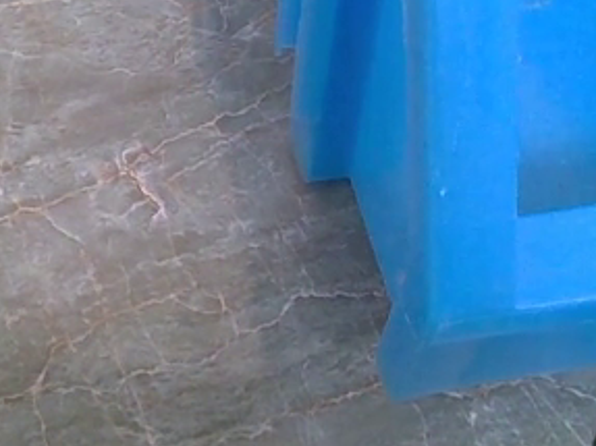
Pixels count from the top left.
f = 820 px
From where the picture was taken, the bin at pixel column 453, row 23 is about one hundred millimetres away.
Along the camera's viewing axis, the point at column 38, row 131 is one hundred ninety-seven millimetres out.
The point at column 476, row 335 lies at a distance from the bin at pixel column 453, row 23 of about forty-seven millimetres.
Measured in 3D, the distance from the point at column 38, row 131 to the point at column 192, row 442 is eighty-six millimetres.
